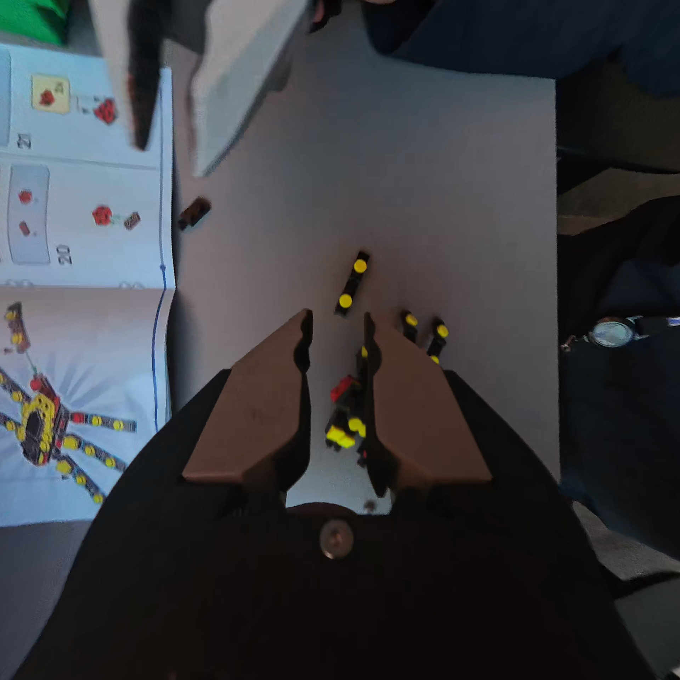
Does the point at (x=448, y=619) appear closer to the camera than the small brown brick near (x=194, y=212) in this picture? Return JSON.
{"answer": true}
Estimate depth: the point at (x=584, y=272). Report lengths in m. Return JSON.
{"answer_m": 0.280}
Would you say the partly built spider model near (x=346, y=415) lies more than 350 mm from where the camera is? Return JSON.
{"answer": false}
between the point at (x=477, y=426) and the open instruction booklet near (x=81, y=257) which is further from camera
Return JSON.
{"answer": "open instruction booklet near (x=81, y=257)"}
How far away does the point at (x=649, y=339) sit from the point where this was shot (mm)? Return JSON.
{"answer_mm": 232}
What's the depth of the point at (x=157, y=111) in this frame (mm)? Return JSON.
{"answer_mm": 170}
